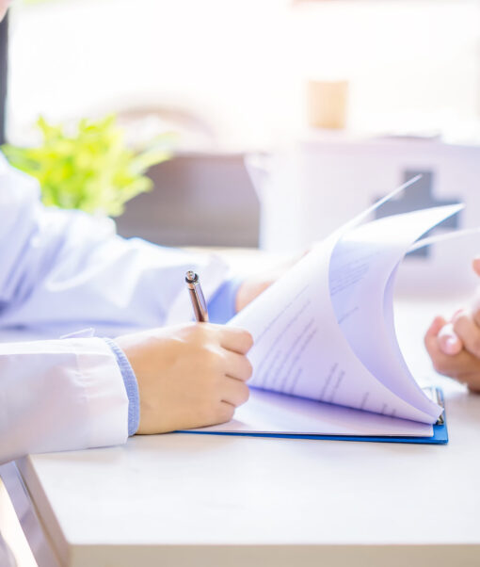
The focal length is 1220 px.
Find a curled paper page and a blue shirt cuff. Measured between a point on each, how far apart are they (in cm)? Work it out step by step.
Curled paper page: at (341, 321), depth ~ 114.7 cm
Blue shirt cuff: at (128, 387), depth ~ 106.8 cm
Difference across the image ~ 20.0 cm
Depth difference = 114.7 - 106.8 = 7.9 cm
Total distance = sqrt(difference across the image**2 + depth difference**2) = sqrt(20.0**2 + 7.9**2) = 21.5 cm
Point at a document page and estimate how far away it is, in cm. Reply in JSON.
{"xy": [312, 418], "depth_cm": 110.5}
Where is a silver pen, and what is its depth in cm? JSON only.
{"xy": [197, 297], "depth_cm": 113.0}
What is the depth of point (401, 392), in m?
1.096
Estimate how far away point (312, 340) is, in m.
1.101
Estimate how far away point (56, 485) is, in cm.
94.4
